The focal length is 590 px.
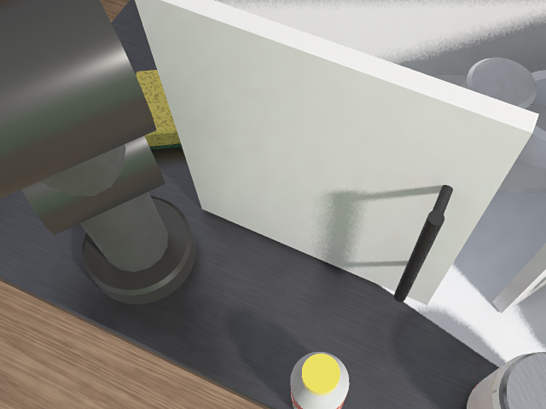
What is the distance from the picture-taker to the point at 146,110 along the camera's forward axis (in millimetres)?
271

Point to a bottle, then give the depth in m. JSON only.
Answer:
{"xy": [319, 382], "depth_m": 0.458}

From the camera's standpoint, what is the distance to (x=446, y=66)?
0.69 m

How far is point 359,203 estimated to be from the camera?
473 millimetres

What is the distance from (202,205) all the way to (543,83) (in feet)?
1.32

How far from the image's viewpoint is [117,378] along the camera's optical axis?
1.40 m

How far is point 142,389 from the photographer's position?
1.39 m

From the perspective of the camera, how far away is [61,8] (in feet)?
0.82

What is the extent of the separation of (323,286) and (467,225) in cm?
21.1

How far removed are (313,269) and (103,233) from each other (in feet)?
0.71

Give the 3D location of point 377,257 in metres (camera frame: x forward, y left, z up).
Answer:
(0.544, -0.097, -0.049)

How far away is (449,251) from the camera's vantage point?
472 mm

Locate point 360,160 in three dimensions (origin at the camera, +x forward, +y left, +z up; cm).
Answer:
(42.0, -6.2, 3.1)

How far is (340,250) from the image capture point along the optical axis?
0.57 m

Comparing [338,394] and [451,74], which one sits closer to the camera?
[338,394]

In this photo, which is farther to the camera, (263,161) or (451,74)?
(451,74)

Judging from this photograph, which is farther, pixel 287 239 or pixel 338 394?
pixel 287 239

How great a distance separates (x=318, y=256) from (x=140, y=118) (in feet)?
1.19
